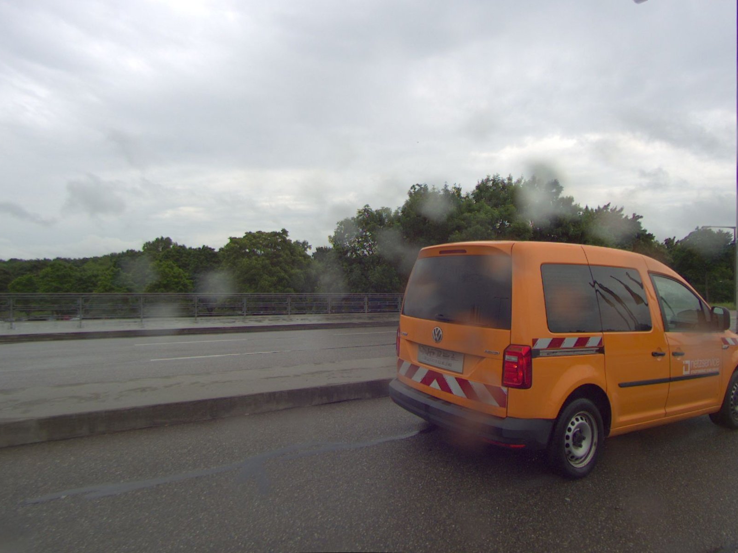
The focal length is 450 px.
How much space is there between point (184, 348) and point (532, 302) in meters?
8.96

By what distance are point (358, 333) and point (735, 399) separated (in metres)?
5.76

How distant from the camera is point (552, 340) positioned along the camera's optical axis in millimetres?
3352

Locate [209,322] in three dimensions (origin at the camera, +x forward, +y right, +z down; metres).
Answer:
(16.58, -5.90, 1.65)

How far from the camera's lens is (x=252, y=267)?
6005 cm

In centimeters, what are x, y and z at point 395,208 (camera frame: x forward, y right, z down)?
(2825, 161, -404)

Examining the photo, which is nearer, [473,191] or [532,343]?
[532,343]

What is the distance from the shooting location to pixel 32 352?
373 inches

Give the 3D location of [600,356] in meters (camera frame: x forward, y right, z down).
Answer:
(3.69, 1.85, 0.62)

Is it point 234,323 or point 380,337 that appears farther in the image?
point 234,323

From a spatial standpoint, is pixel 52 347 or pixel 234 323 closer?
pixel 52 347

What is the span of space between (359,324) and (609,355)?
7.20 feet

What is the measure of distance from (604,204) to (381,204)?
53.7m

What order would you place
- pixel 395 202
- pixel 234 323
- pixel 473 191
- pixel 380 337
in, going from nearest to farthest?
1. pixel 380 337
2. pixel 234 323
3. pixel 395 202
4. pixel 473 191

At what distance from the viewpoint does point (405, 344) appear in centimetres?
269

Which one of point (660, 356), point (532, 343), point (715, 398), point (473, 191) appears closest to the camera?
point (532, 343)

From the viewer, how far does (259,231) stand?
65.7 metres

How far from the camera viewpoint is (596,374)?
3.62m

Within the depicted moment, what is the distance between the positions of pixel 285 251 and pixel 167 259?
84.7 feet

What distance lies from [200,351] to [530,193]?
26.5 metres

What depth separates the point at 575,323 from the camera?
139 inches

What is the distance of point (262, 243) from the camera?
233 ft

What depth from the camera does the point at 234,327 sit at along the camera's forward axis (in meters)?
16.7
